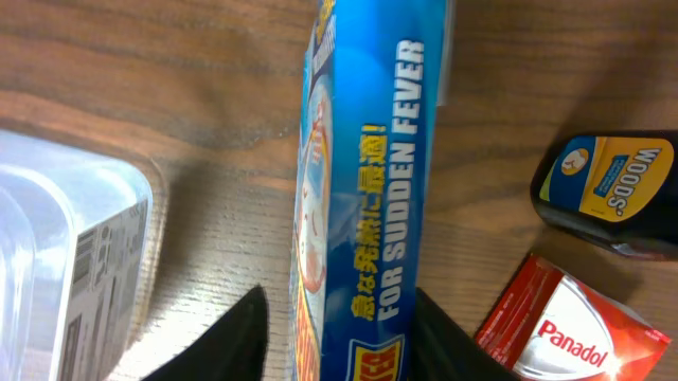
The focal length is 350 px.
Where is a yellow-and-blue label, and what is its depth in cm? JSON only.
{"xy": [608, 174], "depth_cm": 14.0}
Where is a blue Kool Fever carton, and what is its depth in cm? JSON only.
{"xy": [377, 47], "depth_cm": 6.8}
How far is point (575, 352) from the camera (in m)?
0.16
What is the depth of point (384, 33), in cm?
6.8
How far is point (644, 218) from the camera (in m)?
0.12
